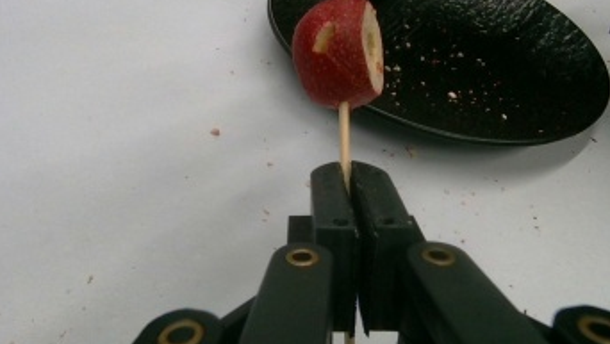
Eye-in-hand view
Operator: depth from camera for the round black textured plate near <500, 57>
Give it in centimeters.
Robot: Around 24.6 cm.
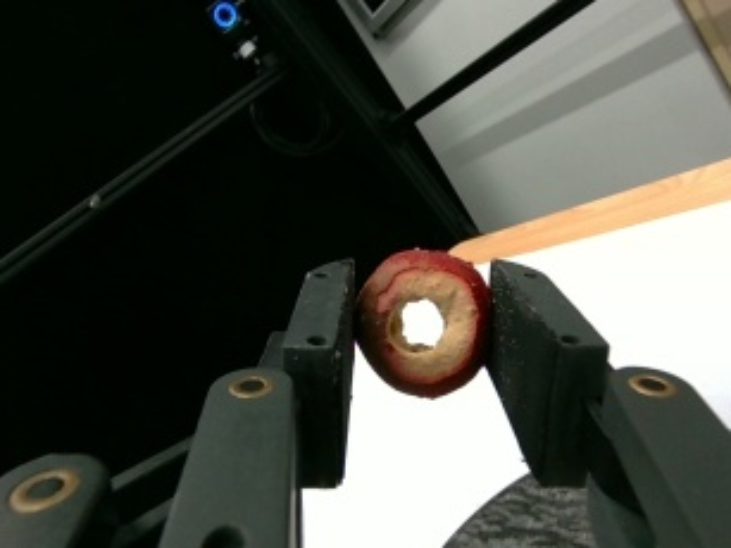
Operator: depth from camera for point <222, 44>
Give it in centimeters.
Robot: Around 148.1 cm.
